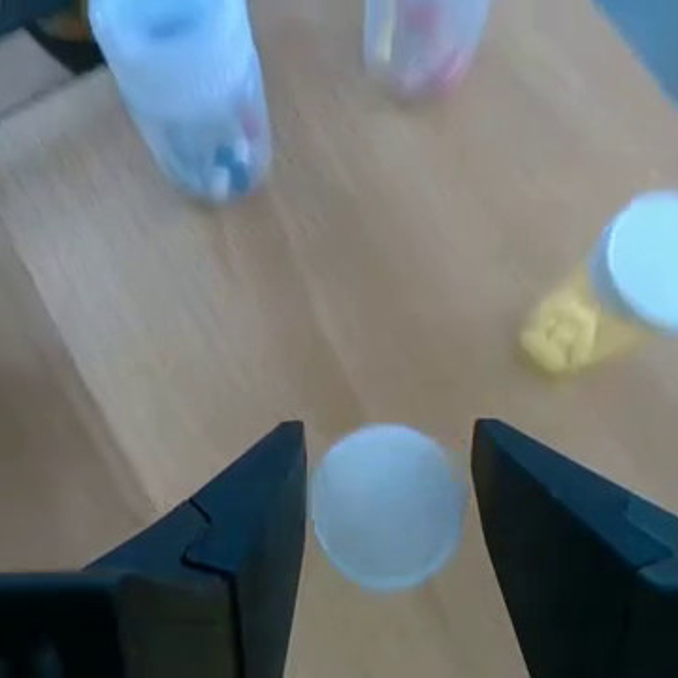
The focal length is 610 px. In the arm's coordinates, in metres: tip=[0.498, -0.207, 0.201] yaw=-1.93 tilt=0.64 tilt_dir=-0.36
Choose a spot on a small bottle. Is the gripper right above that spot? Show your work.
Small bottle: at (385, 507)
Going straight down, the gripper lands at: (402, 443)
Offset right in the picture ≈ -0.003 m
Offset up in the picture ≈ -0.011 m
Picture right, in the arm's axes = (cos(yaw), sin(yaw)) = (cos(-1.93), sin(-1.93)) = (-0.352, -0.936)
Picture up, in the arm's axes = (-sin(yaw), cos(yaw)) = (0.936, -0.352)
Move = offset right · picture right + offset up · picture up = -0.003 · (-0.352, -0.936) + (-0.011) · (0.936, -0.352) = (-0.009, 0.007) m
Goal = tip + move = (0.498, -0.207) + (-0.009, 0.007) = (0.489, -0.200) m
Length of the move = √((-0.009)² + 0.007²) = 0.011 m
Lined up (within 0.02 m)? 0.011 < 0.02, so yes
